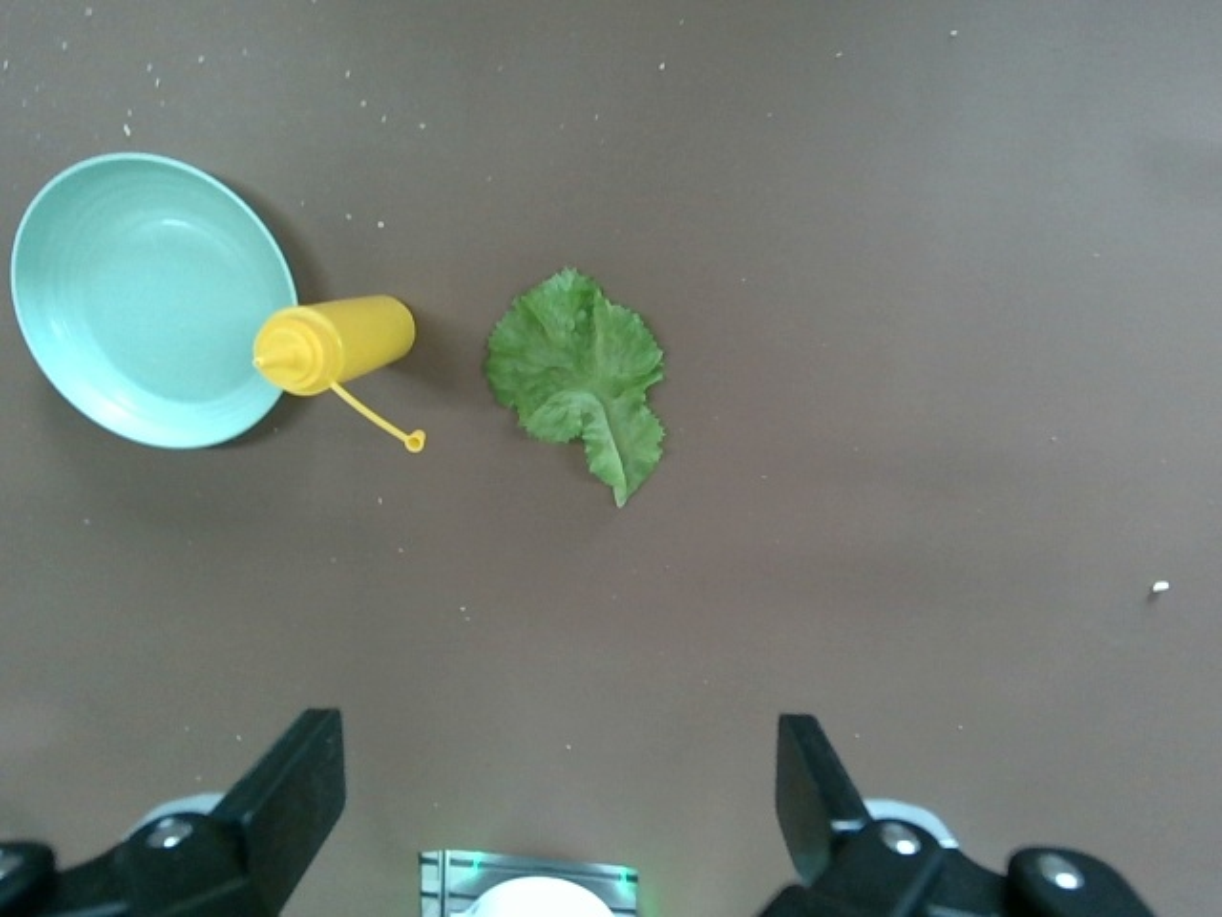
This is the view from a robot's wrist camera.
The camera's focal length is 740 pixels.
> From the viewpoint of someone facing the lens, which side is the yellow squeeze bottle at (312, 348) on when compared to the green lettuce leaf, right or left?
right
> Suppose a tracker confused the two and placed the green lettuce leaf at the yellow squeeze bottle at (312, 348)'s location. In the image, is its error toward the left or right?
left
